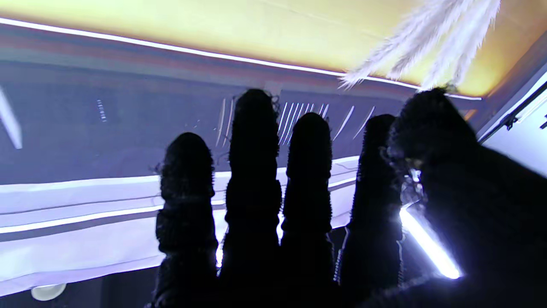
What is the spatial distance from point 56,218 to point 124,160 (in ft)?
0.473

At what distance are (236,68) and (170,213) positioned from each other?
25.4 cm

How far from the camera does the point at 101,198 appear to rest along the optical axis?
0.346 metres

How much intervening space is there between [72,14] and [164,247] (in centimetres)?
24.1

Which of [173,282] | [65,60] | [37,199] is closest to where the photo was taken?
[173,282]

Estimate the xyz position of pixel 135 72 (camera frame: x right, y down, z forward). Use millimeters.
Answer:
(-148, -93, 254)

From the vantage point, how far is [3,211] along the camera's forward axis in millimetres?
297

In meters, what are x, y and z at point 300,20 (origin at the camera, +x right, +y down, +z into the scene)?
(0.036, -0.172, 0.290)

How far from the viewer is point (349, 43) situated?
1.117ft

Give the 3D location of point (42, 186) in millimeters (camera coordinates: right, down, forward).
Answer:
(-295, 37, 297)

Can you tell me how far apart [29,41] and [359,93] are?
0.436 metres

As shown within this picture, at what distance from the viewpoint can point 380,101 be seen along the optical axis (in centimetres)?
46.3

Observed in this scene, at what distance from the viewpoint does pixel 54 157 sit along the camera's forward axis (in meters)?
0.278

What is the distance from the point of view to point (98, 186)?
0.331 meters

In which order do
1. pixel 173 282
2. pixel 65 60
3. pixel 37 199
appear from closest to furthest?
pixel 173 282 < pixel 65 60 < pixel 37 199

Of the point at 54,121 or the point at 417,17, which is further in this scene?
the point at 417,17

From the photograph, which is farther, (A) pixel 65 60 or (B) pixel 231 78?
(B) pixel 231 78

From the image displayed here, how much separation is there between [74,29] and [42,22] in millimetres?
22

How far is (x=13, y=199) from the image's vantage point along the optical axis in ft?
0.958

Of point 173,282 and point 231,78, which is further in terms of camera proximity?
point 231,78

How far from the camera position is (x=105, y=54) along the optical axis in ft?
0.766

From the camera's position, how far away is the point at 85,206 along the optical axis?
345mm

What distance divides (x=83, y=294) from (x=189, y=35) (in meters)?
1.758
